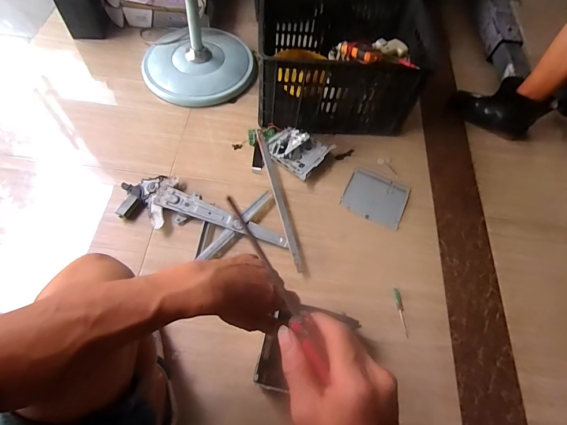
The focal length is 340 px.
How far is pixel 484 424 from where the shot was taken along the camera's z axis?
777mm

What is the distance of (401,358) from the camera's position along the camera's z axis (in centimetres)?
81.1

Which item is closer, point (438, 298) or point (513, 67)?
point (438, 298)

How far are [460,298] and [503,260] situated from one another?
22.5 cm

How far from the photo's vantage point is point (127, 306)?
316 mm

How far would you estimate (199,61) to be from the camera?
121.7 centimetres

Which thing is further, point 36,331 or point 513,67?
point 513,67

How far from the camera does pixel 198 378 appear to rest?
0.764 meters

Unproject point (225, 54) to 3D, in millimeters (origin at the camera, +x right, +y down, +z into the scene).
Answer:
(-220, -601, 1255)

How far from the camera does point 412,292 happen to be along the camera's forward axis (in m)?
0.903

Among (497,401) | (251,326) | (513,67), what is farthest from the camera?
(513,67)

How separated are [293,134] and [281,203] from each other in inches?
9.75

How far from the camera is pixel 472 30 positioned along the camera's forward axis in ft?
4.765

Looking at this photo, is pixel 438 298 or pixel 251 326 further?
pixel 438 298

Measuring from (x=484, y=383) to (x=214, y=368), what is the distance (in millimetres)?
634

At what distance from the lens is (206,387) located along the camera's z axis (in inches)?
29.98

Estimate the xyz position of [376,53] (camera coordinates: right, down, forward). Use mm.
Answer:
(243, -415, 877)

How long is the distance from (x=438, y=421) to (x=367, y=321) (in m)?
0.247

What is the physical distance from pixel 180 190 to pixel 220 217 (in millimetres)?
156

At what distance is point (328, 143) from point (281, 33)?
428 millimetres

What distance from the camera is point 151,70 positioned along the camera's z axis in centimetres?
122.5

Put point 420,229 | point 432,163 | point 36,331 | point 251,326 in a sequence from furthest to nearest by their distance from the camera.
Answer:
point 432,163 > point 420,229 > point 251,326 > point 36,331

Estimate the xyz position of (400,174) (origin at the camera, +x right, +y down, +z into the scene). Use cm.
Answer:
(36.2, -12.1, 106.1)
